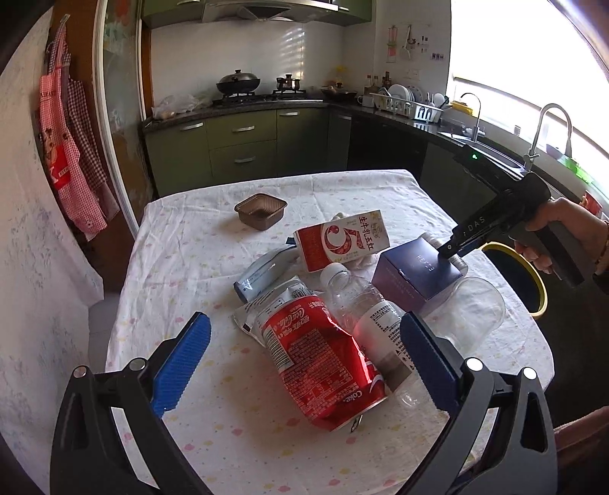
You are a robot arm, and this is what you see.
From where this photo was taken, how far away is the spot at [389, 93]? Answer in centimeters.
128.9 centimeters

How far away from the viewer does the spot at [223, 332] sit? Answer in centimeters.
23.0 centimeters

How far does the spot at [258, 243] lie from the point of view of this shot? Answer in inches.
13.5 inches

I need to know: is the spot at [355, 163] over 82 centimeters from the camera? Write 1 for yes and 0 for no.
1

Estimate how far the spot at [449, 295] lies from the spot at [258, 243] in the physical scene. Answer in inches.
11.1 inches

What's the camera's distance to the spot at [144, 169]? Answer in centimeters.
111.5 centimeters

